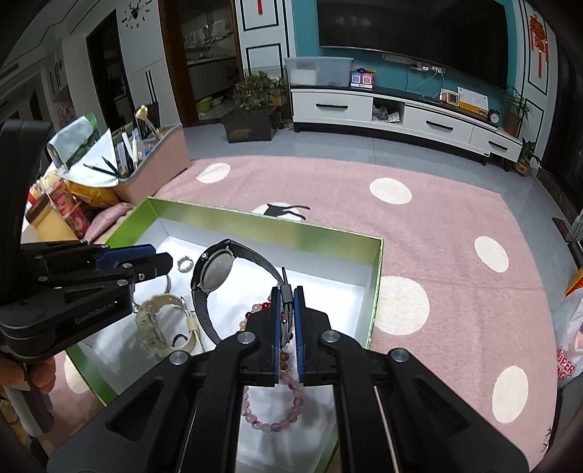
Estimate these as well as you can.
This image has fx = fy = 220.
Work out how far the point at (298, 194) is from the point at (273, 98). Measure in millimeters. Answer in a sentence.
The distance separating the point at (298, 194) and the point at (273, 98) is roughly 1661 mm.
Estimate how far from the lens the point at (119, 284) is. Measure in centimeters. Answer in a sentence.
The point at (119, 284) sits 9.0 cm from the camera.
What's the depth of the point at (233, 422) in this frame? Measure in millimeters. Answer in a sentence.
The depth of the point at (233, 422) is 40 mm.
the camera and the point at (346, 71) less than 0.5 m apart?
No.
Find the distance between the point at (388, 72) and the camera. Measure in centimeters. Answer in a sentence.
Measured from the camera, the point at (388, 72) is 132.1 cm away.
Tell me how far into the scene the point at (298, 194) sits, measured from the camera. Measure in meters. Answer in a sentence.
From where the picture was taken, the point at (298, 194) is about 0.338 m away.
